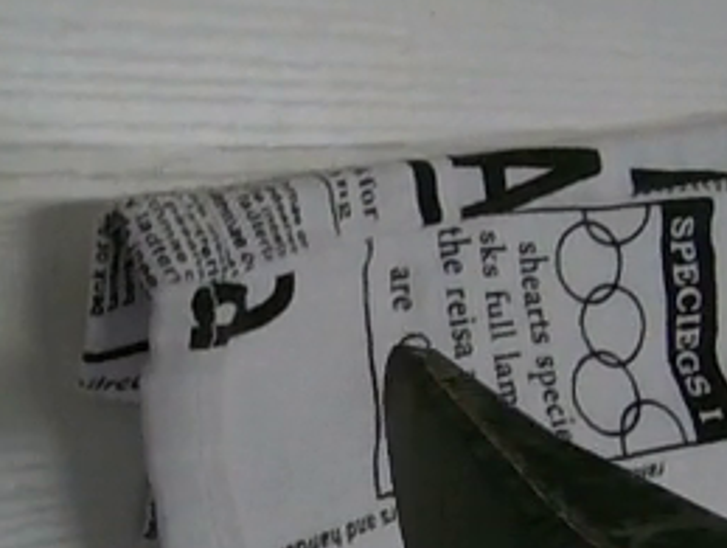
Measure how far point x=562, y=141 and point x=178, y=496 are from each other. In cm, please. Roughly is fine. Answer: 12
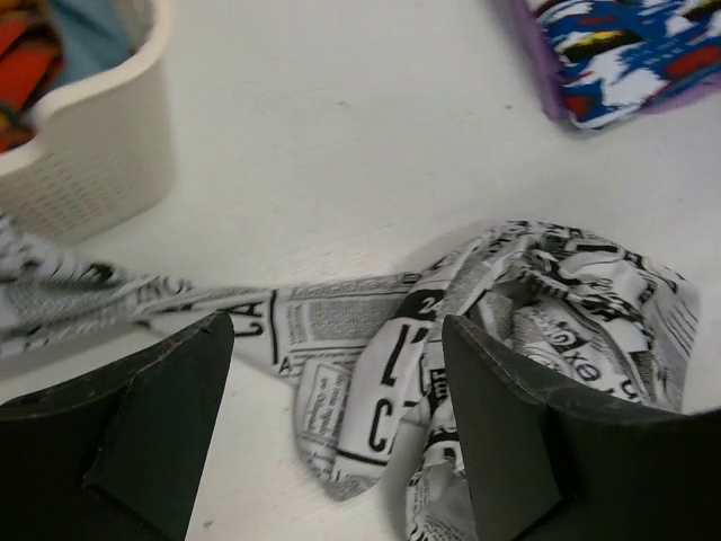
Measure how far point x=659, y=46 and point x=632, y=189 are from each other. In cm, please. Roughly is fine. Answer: 18
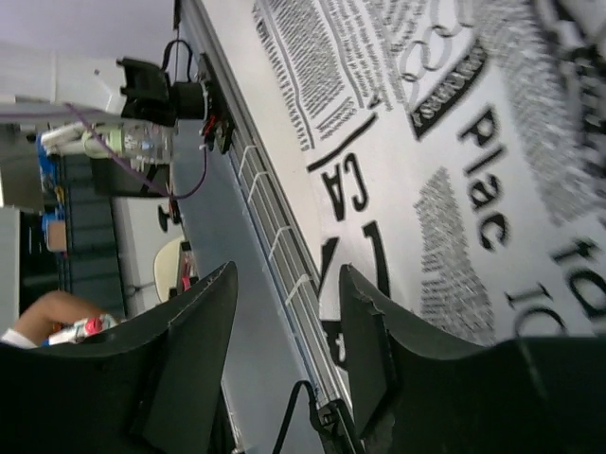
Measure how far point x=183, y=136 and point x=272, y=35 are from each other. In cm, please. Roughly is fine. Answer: 69
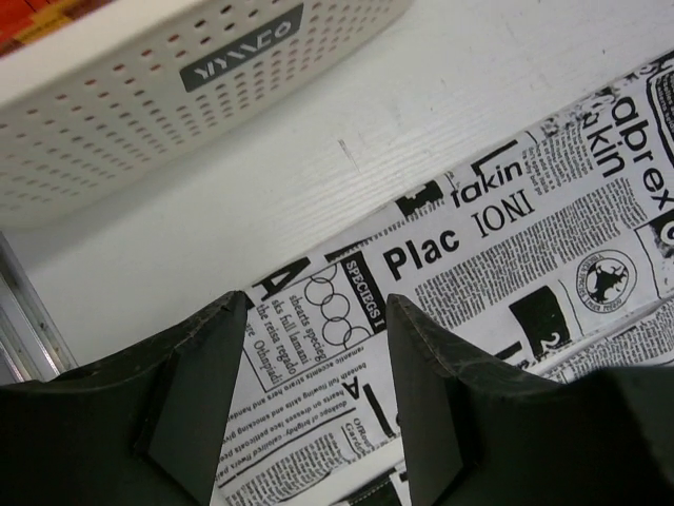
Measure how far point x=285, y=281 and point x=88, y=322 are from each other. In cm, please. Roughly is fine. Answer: 13
